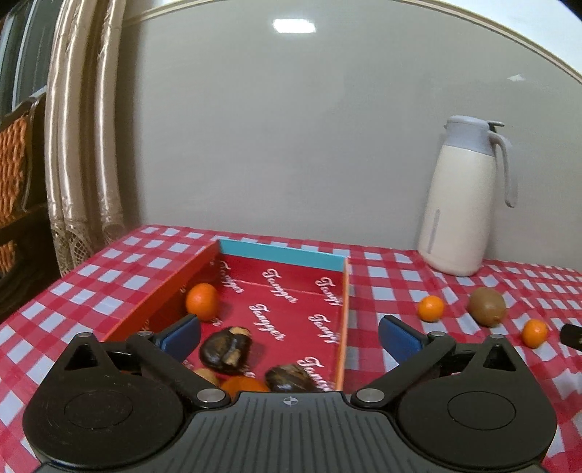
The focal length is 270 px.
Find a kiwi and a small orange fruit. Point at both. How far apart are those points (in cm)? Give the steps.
Kiwi: pixel (486, 306), depth ≈ 26.1 cm
Small orange fruit: pixel (203, 301), depth ≈ 25.4 cm
Gap in the image plane ≈ 32.2 cm
Depth gap = 26.1 − 25.4 = 0.7 cm
Distance = √(gap in the image plane² + depth gap²) = √(32.2² + 0.7²) = 32.2 cm
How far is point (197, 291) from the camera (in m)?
0.26
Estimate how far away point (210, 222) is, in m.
0.57
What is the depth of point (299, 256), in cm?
32.2
